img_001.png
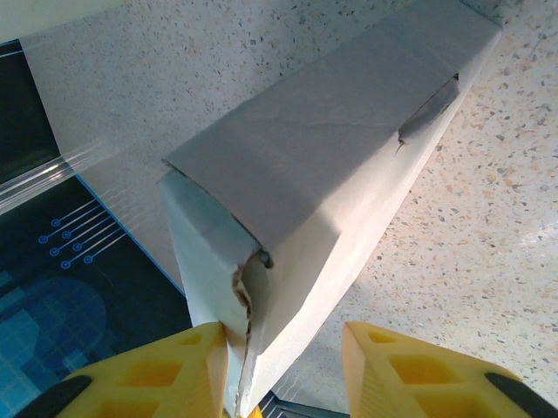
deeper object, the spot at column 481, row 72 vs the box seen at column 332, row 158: spot at column 481, row 72
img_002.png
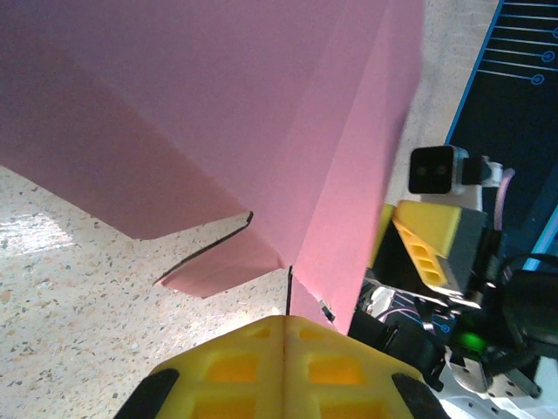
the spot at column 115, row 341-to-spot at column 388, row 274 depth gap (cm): 8
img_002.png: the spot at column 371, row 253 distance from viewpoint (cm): 27
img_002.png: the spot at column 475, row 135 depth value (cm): 65
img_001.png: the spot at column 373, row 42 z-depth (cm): 10
